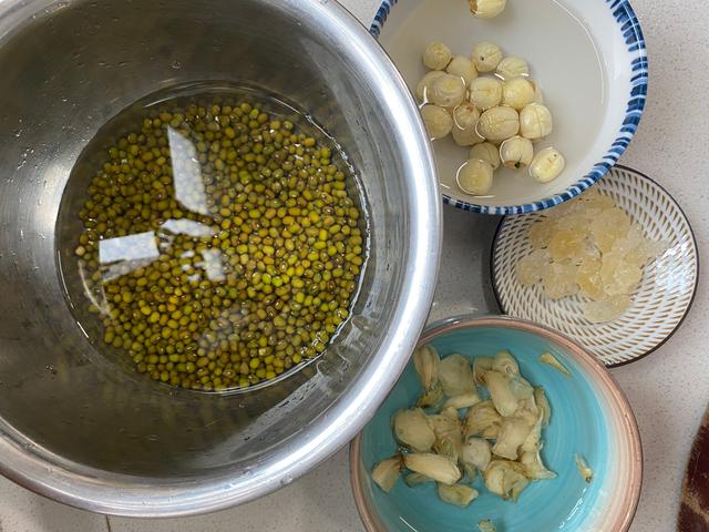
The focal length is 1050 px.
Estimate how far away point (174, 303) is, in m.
0.476
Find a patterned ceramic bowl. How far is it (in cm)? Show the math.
Location: (650, 295)
Edges: (500, 302), (697, 257)
Size in the image = sqrt((697 - 500)**2 + (302 - 257)**2) = 202 px
Actual size ~ 9.4 cm
Distance from the camera = focal length * actual size / size in the image = 1050 * 9.4 / 202 = 48.9 cm
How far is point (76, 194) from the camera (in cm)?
47.7
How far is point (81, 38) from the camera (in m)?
0.420
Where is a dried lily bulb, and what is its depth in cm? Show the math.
Location: (433, 467)
Edges: (403, 457), (460, 477)
Size in the image = sqrt((460 - 403)**2 + (477 - 457)**2) = 60 px
Actual size ~ 2.6 cm
Distance from the camera = focal length * actual size / size in the image = 1050 * 2.6 / 60 = 45.5 cm
